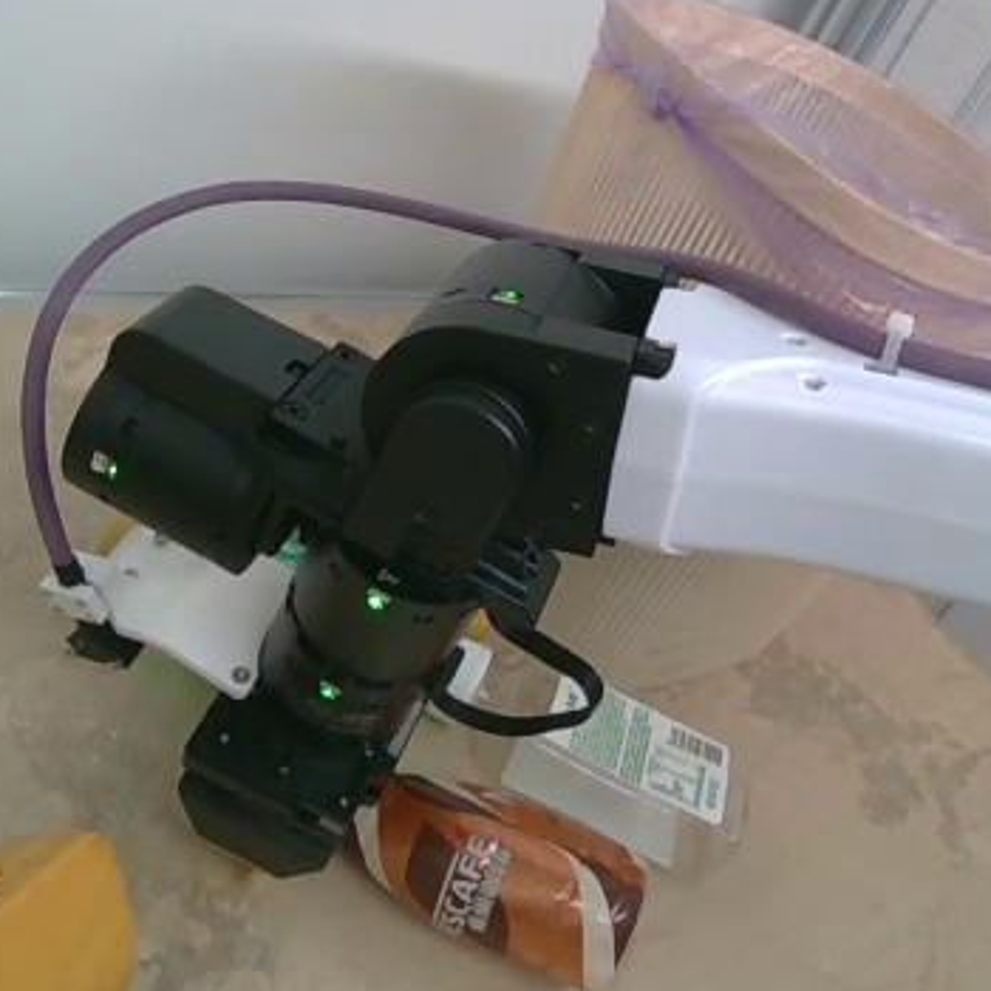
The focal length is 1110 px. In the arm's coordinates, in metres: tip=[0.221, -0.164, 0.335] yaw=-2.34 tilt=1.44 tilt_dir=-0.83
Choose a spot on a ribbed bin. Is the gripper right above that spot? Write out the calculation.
Ribbed bin: pixel (729, 140)
Where the gripper would land: below the picture
Offset right in the picture ~ 0.085 m
Offset up in the picture ~ 0.388 m
Picture right, in the arm's axes = (cos(yaw), sin(yaw)) = (cos(-2.34), sin(-2.34)) = (-0.696, -0.718)
Picture up, in the arm's axes = (-sin(yaw), cos(yaw)) = (0.718, -0.696)
Move = offset right * picture right + offset up * picture up = 0.085 * (-0.696, -0.718) + 0.388 * (0.718, -0.696) = (0.219, -0.331) m
New position = tip + move = (0.221, -0.164) + (0.219, -0.331) = (0.440, -0.495) m
Length of the move = sqrt(0.219**2 + (-0.331)**2) = 0.397 m
Lined up (within 0.02 m)? 0.397 >= 0.02, so no
